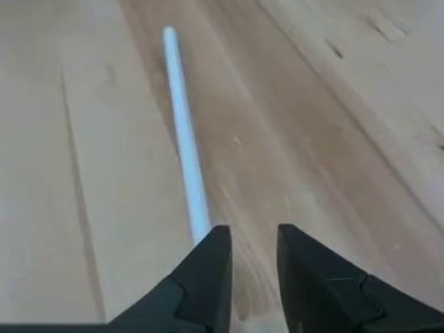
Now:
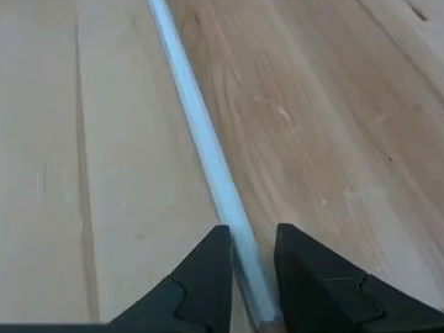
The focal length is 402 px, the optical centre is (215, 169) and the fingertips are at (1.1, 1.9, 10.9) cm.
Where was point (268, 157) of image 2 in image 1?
[224, 174]
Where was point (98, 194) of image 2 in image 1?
[94, 216]
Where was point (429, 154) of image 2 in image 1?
[345, 163]
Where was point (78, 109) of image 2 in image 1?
[71, 148]
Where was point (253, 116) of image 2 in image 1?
[211, 144]
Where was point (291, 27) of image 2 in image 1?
[239, 69]
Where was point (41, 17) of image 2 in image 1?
[31, 71]
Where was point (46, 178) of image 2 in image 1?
[49, 207]
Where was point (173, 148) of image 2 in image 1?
[152, 174]
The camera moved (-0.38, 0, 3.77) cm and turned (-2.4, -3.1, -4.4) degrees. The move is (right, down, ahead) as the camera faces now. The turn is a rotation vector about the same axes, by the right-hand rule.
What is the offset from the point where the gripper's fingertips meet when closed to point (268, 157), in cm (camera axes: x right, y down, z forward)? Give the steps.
Match in image 1: (224, 174)
Lens distortion: small
Without the rotation = (224, 174) rotated by (2.4, 3.1, 4.4) degrees = (246, 159)
Disparity in x = 246 - 268 = -22 px
Pixels from centre = 246 - 215 = 31 px
Depth = (focal length × move right - pixels from centre × move ahead) / disparity = (402 × (-0.38) - 31 × 3.77) / (-22) = (-152.76 - 116.87) / (-22) = -269.63 / (-22) = 12.3 cm
Right of the camera = (x - centre x) × depth / focal length = (268 - 215) × 12.3 / 402 = 1.6 cm
Down from the camera = (y - centre y) × depth / focal length = (157 - 169) × 12.3 / 402 = -0.4 cm
From the fingertips = (right, down, depth) - fingertips = (1.6, -0.4, 12.3) - (1.1, 1.9, 10.9) = (0.5, -2.3, 1.4) cm
Between the fingers? no
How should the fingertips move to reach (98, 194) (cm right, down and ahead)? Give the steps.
Match in image 1: (94, 216)
Lens distortion: small
Without the rotation = (94, 216) rotated by (2.4, 3.1, 4.4) degrees = (115, 190)
Disparity in x = 115 - 98 = 17 px
Pixels from centre = 115 - 215 = -100 px
Depth = (focal length × move right - pixels from centre × move ahead) / disparity = (402 × (-0.38) - (-100) × 3.77) / 17 = (-152.76 - (-377)) / 17 = 224.24 / 17 = 13.2 cm
Right of the camera = (x - centre x) × depth / focal length = (98 - 215) × 13.2 / 402 = -3.8 cm
Down from the camera = (y - centre y) × depth / focal length = (194 - 169) × 13.2 / 402 = 0.8 cm
From the fingertips = (right, down, depth) - fingertips = (-3.8, 0.8, 13.2) - (1.1, 1.9, 10.9) = (-4.9, -1.1, 2.3) cm
Between the fingers? no
